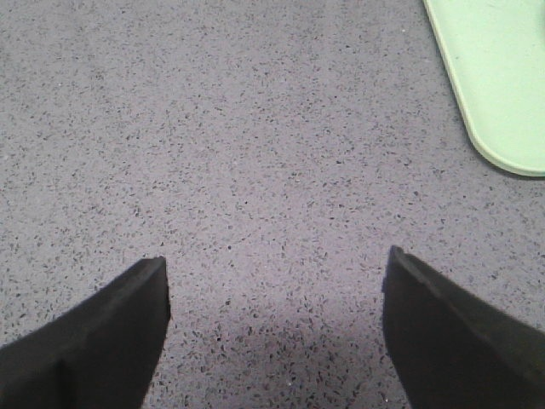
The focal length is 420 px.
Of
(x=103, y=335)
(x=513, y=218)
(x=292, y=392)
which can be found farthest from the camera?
(x=513, y=218)

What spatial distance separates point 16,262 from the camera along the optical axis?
250 millimetres

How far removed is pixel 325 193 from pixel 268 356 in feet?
0.341

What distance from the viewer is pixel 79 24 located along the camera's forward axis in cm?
37.3

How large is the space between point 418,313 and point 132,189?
221mm

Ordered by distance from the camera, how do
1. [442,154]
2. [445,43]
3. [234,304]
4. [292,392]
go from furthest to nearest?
[445,43] > [442,154] > [234,304] > [292,392]

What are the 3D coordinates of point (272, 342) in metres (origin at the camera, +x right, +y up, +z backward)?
(-0.001, -0.082, -0.219)

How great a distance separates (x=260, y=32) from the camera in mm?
358

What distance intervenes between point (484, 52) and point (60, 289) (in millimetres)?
343

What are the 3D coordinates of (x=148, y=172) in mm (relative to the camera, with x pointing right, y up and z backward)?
(-84, 9, -282)

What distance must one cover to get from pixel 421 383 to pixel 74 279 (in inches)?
8.30

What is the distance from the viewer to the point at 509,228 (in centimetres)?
25.0

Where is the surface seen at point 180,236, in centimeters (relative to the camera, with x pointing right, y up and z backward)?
(-5.7, -3.1, -25.5)

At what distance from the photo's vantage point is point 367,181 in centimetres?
27.2

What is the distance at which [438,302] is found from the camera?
8.7cm

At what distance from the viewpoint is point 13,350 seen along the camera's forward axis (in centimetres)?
6.8

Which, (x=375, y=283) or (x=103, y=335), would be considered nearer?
(x=103, y=335)

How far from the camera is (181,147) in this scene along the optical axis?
292 millimetres

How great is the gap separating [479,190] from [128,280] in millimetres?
236

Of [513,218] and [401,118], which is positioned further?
[401,118]

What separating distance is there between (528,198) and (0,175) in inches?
13.54

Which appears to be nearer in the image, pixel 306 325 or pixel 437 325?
pixel 437 325

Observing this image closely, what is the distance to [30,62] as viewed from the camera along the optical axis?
347 mm
